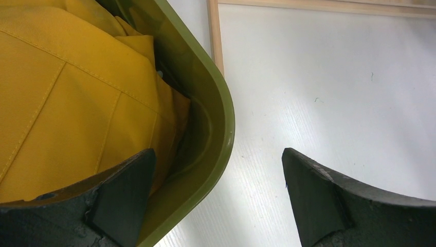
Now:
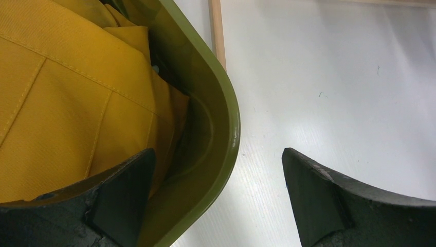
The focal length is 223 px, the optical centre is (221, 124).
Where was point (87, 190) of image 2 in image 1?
on the gripper
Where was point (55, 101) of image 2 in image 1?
[72, 99]
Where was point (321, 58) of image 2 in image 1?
[316, 65]
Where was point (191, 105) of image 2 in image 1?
[192, 107]
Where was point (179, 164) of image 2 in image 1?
[180, 162]
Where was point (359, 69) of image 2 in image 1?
[353, 75]
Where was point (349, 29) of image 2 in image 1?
[343, 38]
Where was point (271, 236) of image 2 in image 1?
[269, 236]
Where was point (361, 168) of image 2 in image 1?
[357, 170]
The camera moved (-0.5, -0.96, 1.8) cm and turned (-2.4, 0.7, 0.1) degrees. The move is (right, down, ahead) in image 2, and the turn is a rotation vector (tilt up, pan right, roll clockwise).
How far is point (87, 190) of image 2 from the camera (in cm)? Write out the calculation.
Match in image 1: it moves with the camera, so can't triangulate
Depth by eye ≈ 7.9 cm
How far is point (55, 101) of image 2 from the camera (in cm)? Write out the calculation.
Match in image 1: (72, 99)
Lens distortion: small
Corrected for the turn = (72, 99) rotated by (2.4, -0.7, -0.1) degrees = (67, 90)
Disparity in x = 67 - 55 = 12 px
Pixels from centre = 67 - 221 = -154 px
Depth = (focal length * move right - pixels from centre * move ahead) / disparity = (223 * (-0.5) - (-154) * 1.8) / 12 = (-111.5 - (-277.2)) / 12 = 165.7 / 12 = 13.8 cm
